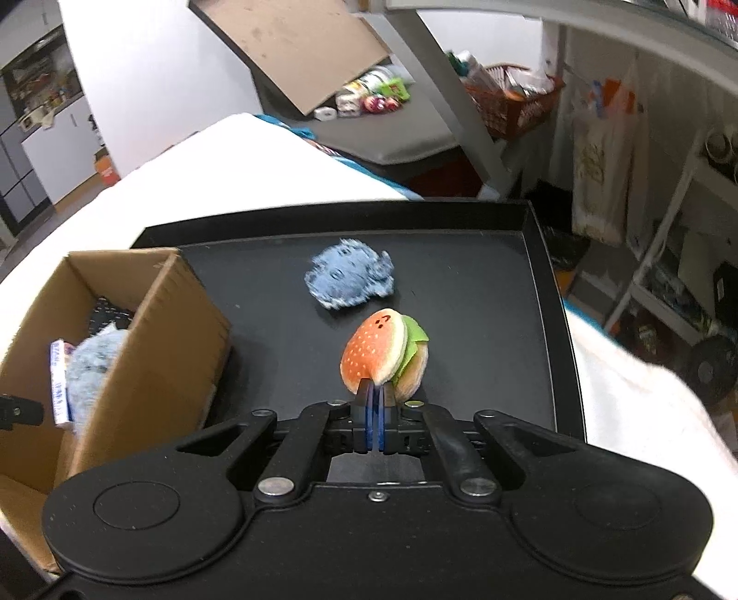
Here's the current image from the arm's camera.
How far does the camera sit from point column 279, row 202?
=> 0.356 m.
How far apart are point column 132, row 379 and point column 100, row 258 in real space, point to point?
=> 0.117 m.
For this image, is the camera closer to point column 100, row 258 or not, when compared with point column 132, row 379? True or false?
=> False.
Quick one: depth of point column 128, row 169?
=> 1.142 m.
